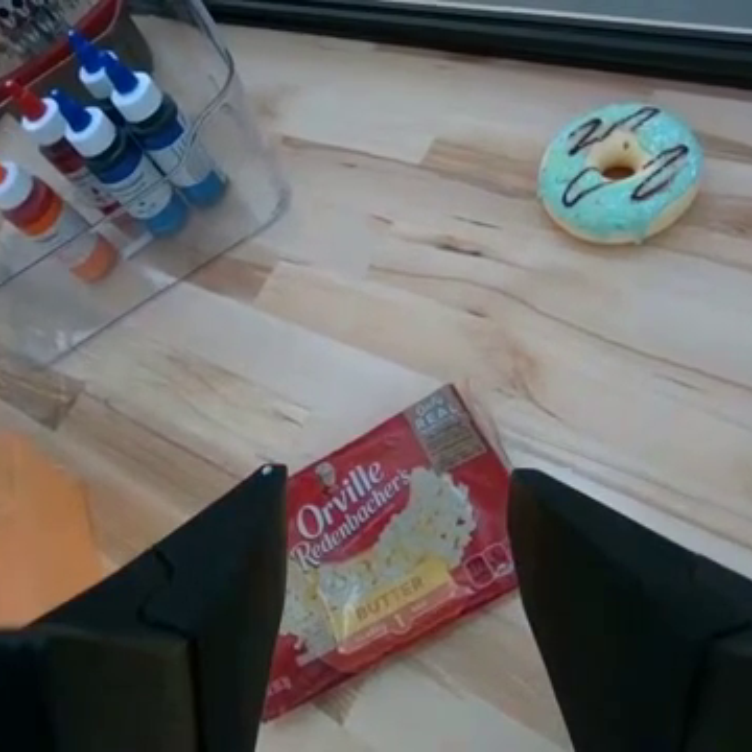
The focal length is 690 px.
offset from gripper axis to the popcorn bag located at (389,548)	right 1 cm / down 14 cm
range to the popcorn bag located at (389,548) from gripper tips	23 cm
